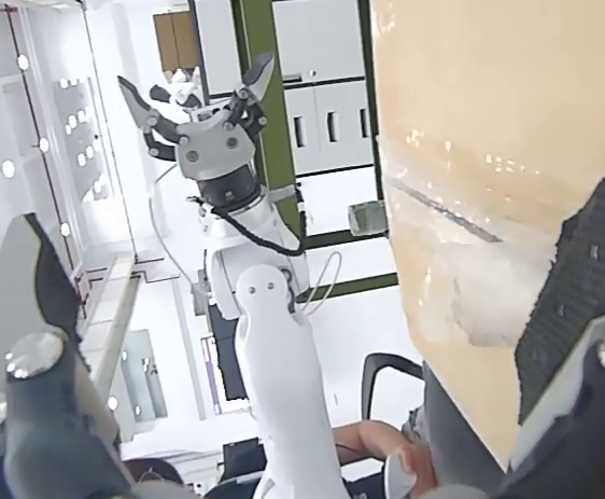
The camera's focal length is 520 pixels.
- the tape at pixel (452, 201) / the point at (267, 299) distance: 312 mm
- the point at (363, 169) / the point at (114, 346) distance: 5324 mm
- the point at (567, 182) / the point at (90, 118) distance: 7029 mm
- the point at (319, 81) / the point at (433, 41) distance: 1663 mm
